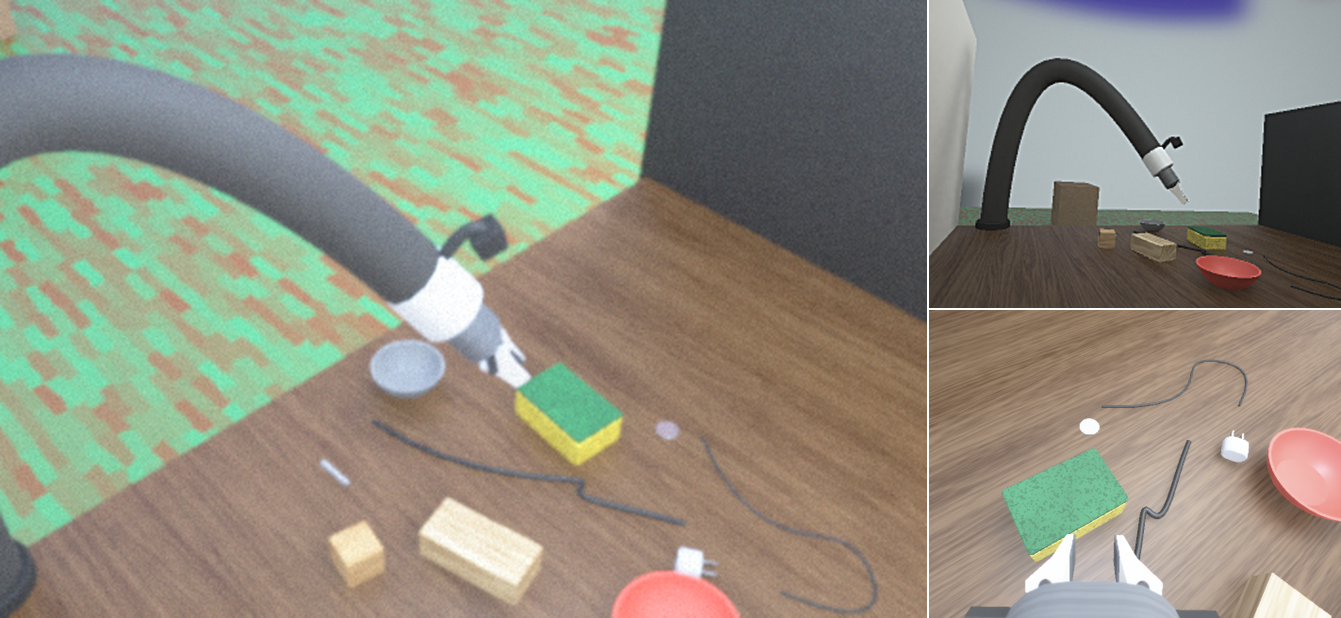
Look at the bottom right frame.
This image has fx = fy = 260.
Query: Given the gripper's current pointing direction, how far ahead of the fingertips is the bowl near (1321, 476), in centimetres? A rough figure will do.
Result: Looks like 17 centimetres.
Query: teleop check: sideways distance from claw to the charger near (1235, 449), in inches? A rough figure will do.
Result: Maybe 7 inches right.
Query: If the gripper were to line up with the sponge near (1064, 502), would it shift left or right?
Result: The answer is left.
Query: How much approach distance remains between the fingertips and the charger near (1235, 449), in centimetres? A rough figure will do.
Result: 16 centimetres along the approach axis.
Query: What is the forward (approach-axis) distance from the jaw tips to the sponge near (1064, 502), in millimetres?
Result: Approximately 89 millimetres.
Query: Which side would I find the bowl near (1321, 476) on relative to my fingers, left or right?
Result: The answer is right.
